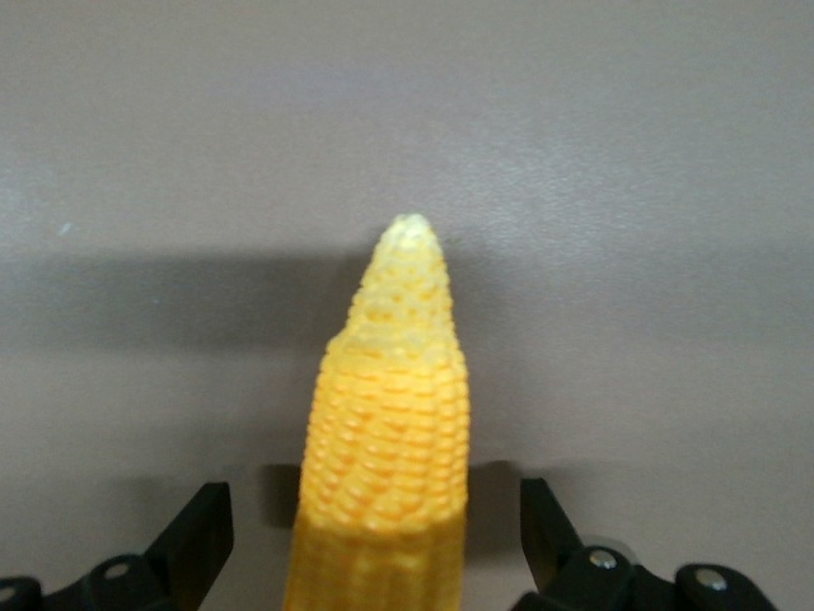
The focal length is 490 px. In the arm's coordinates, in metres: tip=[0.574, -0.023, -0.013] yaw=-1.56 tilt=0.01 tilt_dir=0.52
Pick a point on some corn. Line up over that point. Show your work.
Corn: at (379, 525)
Going straight down, the gripper lands at: (377, 486)
Error right in the picture ≈ 0.003 m
Error up in the picture ≈ 0.014 m, after correcting for the viewing angle (in raw pixels, the point is below the landing spot)
Picture right, in the arm's axes = (cos(yaw), sin(yaw)) = (cos(-1.56), sin(-1.56)) = (0.011, -1.000)
Picture up, in the arm's axes = (-sin(yaw), cos(yaw)) = (1.000, 0.011)
Move = error right · picture right + error up · picture up = 0.003 · (0.011, -1.000) + 0.014 · (1.000, 0.011) = (0.014, -0.003) m
Goal = tip + move = (0.574, -0.023) + (0.014, -0.003) = (0.588, -0.026) m
Distance to move = √(0.014² + (-0.003)²) = 0.014 m
Lined up before the move (within 0.02 m)? 0.014 < 0.02, so yes
